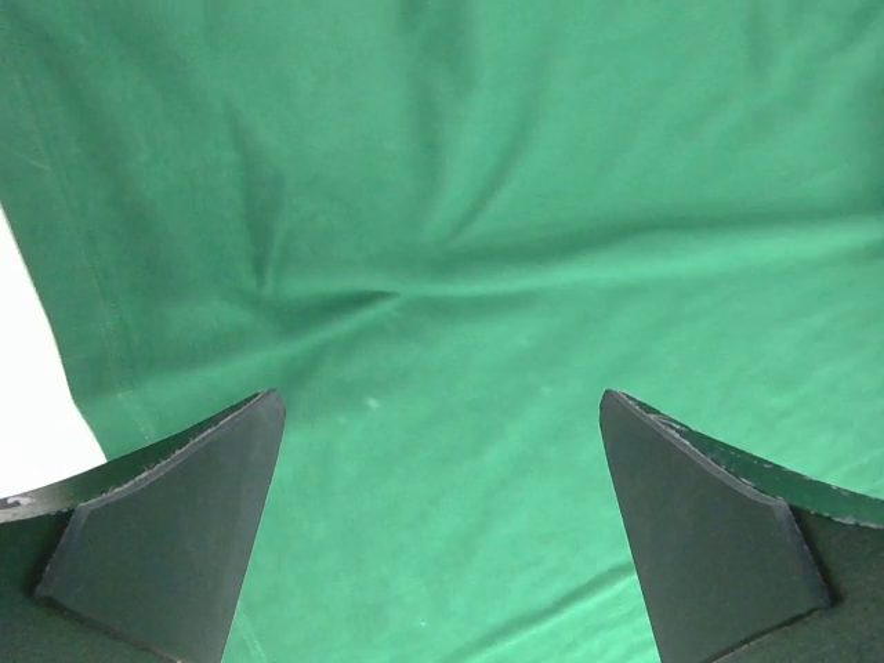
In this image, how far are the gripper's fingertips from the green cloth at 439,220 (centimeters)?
10.9 centimeters
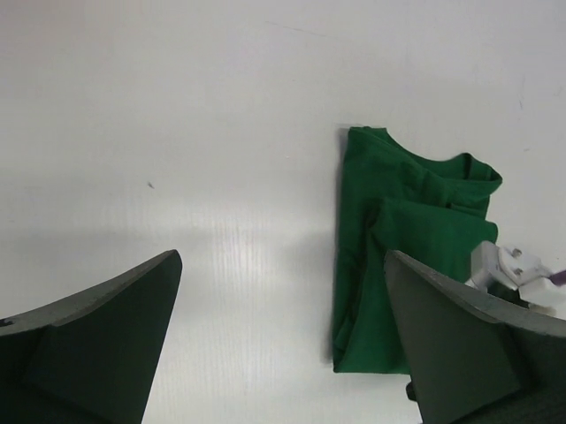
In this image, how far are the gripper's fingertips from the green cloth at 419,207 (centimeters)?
27.5 centimeters
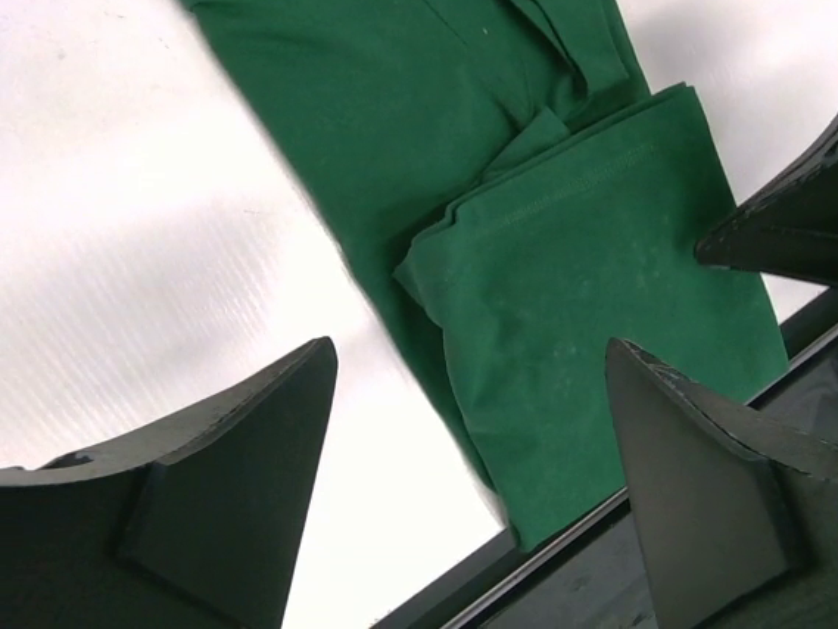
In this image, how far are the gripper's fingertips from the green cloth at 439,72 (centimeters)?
18.7 centimeters
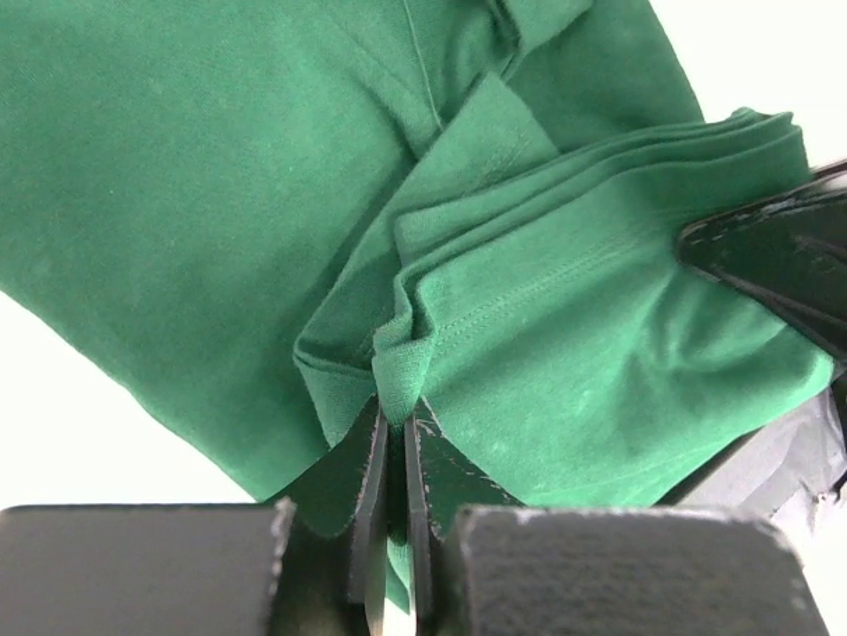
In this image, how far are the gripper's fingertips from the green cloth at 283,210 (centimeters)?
6.3 centimeters
